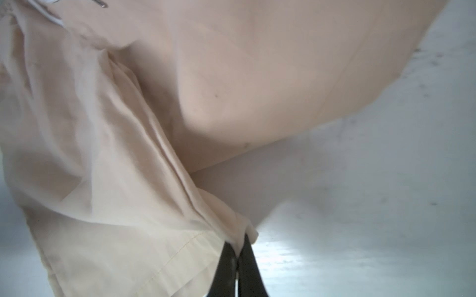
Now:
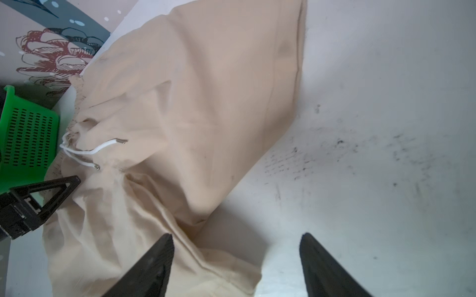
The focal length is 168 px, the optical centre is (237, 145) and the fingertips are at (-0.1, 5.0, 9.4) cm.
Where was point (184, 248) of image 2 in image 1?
[172, 175]
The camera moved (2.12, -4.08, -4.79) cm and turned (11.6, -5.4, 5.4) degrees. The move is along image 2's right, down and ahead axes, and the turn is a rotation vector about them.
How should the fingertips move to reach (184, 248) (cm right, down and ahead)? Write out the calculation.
In image 1: (172, 175)
Lens distortion: small, but non-square pixels can throw off triangulation
Estimated depth ~ 15.5 cm
Right of the camera ~ -4.9 cm
Down from the camera ~ 9.0 cm
From the fingertips = (right, down, depth) - fingertips = (-4.9, 9.0, 15.5) - (-0.1, 5.0, 9.4) = (-4.8, 4.0, 6.1) cm
If I closed now, would that point be between the fingertips? no
